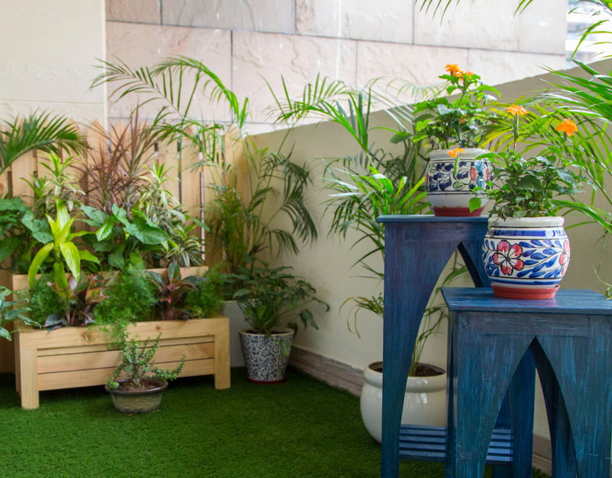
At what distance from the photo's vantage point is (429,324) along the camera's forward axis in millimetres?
3049

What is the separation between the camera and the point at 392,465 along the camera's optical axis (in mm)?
2173

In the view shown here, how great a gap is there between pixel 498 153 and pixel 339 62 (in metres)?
3.18

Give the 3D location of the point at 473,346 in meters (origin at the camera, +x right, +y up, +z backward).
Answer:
(0.41, -0.26, -1.69)

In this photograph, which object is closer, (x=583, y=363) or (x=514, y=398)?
(x=583, y=363)

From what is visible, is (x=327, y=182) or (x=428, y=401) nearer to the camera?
(x=428, y=401)

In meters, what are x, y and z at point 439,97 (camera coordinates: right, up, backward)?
(0.48, 0.51, -2.54)

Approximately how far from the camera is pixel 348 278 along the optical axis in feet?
12.1

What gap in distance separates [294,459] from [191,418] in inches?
28.2

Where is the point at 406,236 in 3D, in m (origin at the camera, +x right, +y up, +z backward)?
(0.31, 0.01, -2.15)

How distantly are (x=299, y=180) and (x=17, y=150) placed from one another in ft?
5.08

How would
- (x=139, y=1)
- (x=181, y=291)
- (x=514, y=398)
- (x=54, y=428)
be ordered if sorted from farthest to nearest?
(x=139, y=1), (x=181, y=291), (x=54, y=428), (x=514, y=398)

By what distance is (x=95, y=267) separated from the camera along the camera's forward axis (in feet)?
12.5

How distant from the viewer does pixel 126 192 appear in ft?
13.1

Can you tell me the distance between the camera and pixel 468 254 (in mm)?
2241

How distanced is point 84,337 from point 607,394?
2621 mm

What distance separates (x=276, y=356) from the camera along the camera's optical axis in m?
3.82

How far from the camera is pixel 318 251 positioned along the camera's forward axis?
13.0ft

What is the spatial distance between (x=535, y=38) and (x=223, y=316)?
3.48 meters

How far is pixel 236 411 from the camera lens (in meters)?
3.33

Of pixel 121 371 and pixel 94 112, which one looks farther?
pixel 94 112

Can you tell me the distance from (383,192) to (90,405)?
195cm

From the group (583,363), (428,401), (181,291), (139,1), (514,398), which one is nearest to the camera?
(583,363)
